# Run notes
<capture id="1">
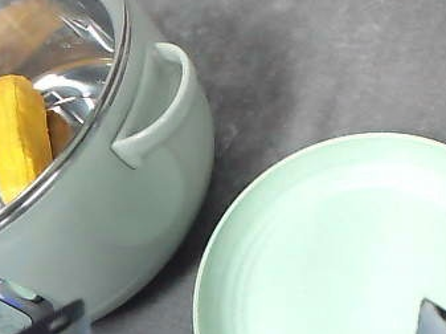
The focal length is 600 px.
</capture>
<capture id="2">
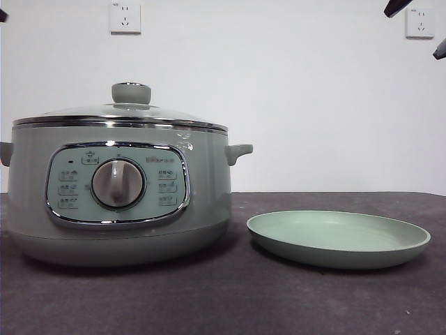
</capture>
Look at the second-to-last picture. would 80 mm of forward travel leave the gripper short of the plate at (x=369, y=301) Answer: yes
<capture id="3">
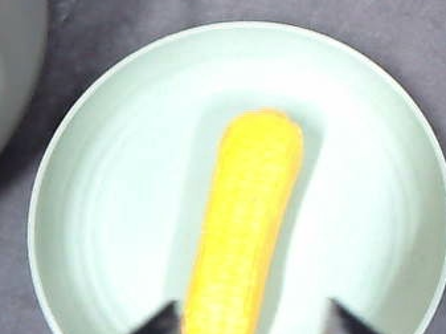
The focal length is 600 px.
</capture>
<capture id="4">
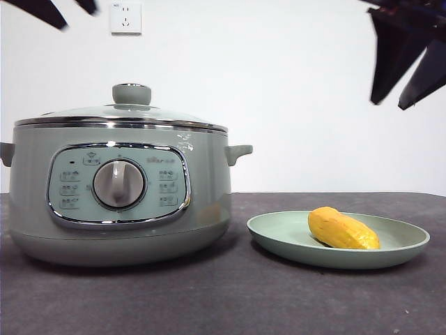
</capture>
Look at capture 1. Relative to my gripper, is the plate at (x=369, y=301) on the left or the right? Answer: right
